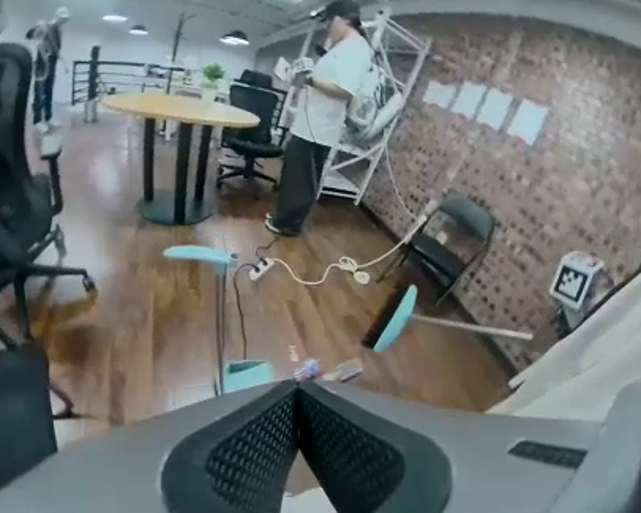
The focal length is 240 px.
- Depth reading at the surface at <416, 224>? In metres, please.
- 2.24 m or so.
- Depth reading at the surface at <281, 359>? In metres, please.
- 1.03 m or so.
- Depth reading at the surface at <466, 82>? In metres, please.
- 1.69 m or so.
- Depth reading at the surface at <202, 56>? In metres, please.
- 3.81 m or so.
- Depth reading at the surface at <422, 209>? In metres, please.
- 2.19 m or so.
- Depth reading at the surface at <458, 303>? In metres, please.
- 1.87 m or so.
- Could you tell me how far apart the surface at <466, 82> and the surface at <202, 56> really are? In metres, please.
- Straight line: 5.13 m.
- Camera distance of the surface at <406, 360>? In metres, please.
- I'd estimate 1.28 m.
